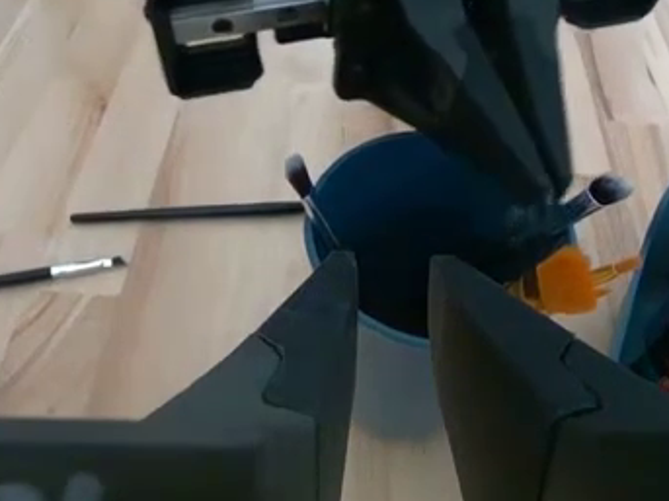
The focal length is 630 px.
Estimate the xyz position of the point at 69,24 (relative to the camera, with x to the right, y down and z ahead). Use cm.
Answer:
(-19.2, -16.4, 44.9)

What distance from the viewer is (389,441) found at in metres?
0.282

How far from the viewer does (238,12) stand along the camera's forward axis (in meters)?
0.184

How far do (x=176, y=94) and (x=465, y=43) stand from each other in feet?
0.308

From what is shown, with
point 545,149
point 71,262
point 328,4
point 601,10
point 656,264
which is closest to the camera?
point 545,149

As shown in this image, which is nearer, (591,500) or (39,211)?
(591,500)

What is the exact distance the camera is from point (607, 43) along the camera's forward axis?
0.456 m

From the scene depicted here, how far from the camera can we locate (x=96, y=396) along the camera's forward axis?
0.291m

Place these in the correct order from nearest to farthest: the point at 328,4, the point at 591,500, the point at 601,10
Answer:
the point at 591,500, the point at 328,4, the point at 601,10

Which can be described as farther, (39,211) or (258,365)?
(39,211)

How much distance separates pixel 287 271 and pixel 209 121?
0.406ft

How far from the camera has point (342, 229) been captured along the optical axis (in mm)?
227

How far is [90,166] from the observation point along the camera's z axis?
37.1cm

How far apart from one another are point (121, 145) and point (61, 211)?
0.057 meters

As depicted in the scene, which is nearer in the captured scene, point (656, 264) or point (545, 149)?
point (545, 149)

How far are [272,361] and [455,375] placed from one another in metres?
0.034

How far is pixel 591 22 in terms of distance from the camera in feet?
0.766

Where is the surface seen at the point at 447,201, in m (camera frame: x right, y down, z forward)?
(0.041, -0.018, 0.229)

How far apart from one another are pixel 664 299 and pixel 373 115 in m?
0.204

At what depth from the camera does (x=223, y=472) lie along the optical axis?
0.036 m

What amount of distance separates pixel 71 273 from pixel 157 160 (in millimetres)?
86

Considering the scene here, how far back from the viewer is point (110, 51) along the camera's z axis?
0.433 m

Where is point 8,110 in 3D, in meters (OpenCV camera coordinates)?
(-0.206, -0.089, 0.397)
